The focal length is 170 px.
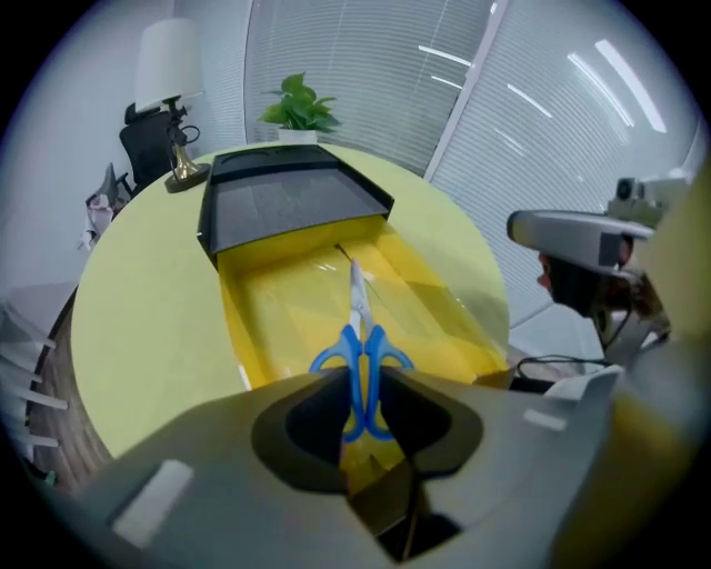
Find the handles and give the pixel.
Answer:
[372,363]

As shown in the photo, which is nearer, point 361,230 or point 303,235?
point 303,235

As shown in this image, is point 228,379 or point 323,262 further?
point 323,262

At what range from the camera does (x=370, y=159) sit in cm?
55.8

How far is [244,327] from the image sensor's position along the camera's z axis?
12.9 cm

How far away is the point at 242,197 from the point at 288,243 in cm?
8.3

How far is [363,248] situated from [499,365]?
21.5 cm

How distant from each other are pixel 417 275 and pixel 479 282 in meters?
0.164

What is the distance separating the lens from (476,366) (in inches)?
6.15

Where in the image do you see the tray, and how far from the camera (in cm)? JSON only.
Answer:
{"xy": [279, 310], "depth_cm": 15.6}

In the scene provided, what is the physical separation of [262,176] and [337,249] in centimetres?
15.5

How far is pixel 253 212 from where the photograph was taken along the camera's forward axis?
0.488 feet

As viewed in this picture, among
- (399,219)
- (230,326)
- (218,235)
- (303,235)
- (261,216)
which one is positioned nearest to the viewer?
(230,326)

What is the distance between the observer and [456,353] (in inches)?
6.69

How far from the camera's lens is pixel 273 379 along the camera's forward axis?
0.395ft

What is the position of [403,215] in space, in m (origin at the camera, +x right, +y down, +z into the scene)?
(0.097, -0.148, 0.337)

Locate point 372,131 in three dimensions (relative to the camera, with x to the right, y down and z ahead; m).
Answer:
(0.060, -0.653, 0.570)

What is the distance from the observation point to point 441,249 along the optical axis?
0.968 feet

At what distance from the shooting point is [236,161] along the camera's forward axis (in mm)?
189
